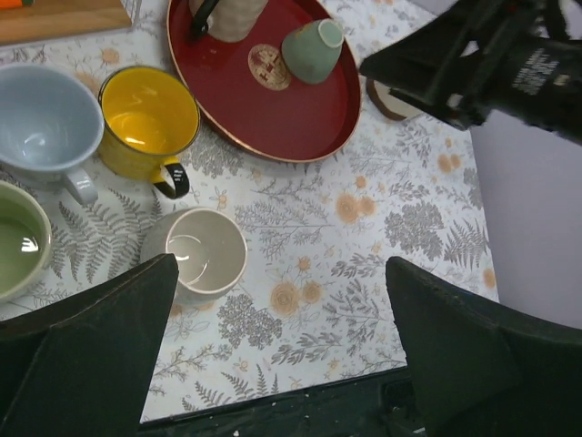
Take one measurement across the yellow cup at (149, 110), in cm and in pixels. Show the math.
Physical size ≈ 10.8 cm
Edge pixels: (138, 178), (156, 68)
Size in pixels = √((156 − 138)² + (178 − 68)²) = 111 px
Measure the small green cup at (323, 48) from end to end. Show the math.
Physical size ≈ 8.9 cm
Edge pixels: (287, 66), (344, 38)
Size in pixels = √((344 − 287)² + (66 − 38)²) = 64 px
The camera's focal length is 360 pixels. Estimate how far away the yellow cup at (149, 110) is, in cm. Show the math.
Distance from the camera = focal length × physical size / size in pixels = 360 × 10.8 / 111 = 35.0 cm
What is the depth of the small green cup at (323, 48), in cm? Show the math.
Distance from the camera = focal length × physical size / size in pixels = 360 × 8.9 / 64 = 50.1 cm
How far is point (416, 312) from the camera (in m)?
0.12
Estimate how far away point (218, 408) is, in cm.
38.0
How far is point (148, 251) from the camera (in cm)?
33.3
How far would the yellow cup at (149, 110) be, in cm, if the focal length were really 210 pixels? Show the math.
Distance from the camera = focal length × physical size / size in pixels = 210 × 10.8 / 111 = 20.4 cm
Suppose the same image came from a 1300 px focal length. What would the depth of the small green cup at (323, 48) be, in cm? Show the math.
Distance from the camera = focal length × physical size / size in pixels = 1300 × 8.9 / 64 = 180.8 cm
